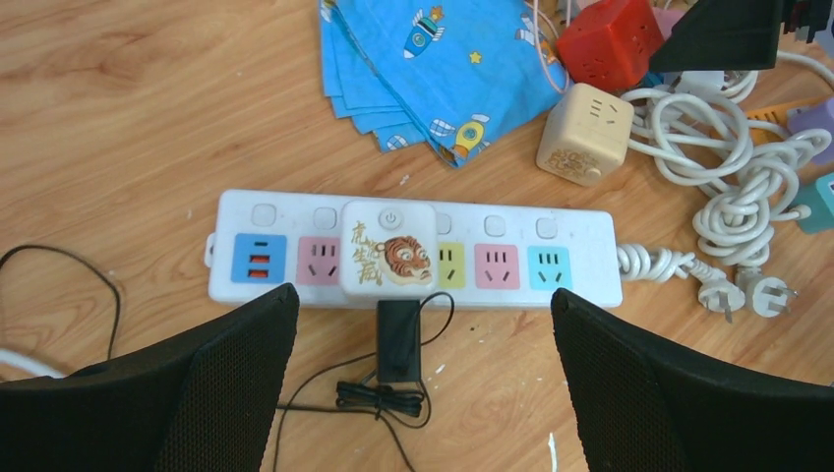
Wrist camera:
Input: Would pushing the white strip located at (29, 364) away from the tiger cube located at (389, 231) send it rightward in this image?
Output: No
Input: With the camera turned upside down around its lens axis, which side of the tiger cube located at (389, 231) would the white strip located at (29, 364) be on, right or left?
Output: Right
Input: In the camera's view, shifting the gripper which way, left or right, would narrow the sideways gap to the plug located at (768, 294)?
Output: Right
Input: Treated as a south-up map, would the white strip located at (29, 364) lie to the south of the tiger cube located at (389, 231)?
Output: No
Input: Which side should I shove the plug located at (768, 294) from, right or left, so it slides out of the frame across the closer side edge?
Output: Left
